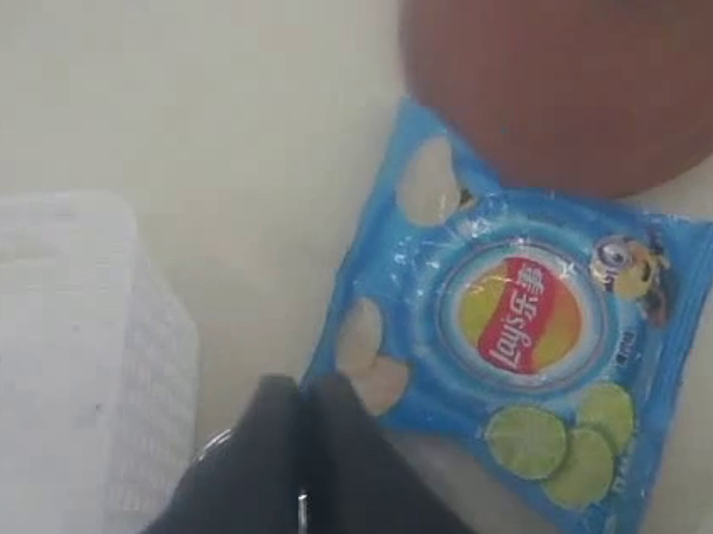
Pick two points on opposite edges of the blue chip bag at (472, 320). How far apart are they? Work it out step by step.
Real size ≈ 12.5 cm
Opposite edges: (341, 268), (674, 401)
Apparent size = √((674 − 341)² + (401 − 268)²) = 359 px
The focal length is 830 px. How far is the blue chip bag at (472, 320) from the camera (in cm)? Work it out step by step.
Distance from the camera = focal length × real size ÷ apparent size = 830 × 12.5 ÷ 359 = 28.9 cm
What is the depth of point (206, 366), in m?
0.34
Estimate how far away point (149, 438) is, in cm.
27.7
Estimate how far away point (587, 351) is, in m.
0.29
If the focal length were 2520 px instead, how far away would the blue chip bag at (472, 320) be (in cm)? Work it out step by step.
Distance from the camera = focal length × real size ÷ apparent size = 2520 × 12.5 ÷ 359 = 87.7 cm
